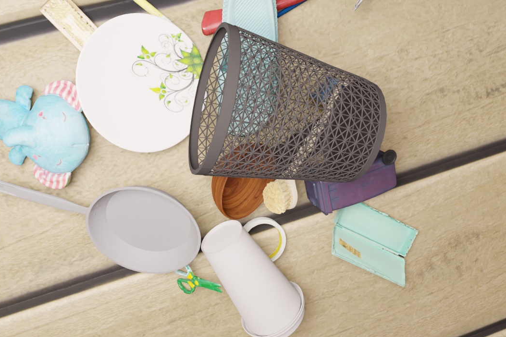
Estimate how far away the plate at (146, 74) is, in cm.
75.4
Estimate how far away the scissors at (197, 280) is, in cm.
81.4
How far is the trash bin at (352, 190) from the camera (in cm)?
84.8
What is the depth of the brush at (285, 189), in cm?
80.1
